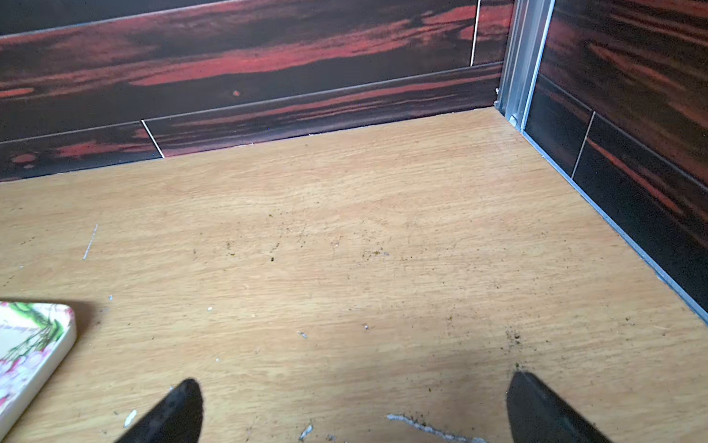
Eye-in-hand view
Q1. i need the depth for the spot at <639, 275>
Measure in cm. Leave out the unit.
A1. 23.0

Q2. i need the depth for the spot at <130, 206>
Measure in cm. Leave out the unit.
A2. 35.5

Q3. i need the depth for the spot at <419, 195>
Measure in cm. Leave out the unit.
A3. 31.6

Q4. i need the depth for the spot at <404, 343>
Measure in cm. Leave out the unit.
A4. 21.0

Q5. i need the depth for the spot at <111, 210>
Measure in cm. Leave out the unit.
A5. 35.2

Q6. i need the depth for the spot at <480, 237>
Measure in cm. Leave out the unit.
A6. 27.0

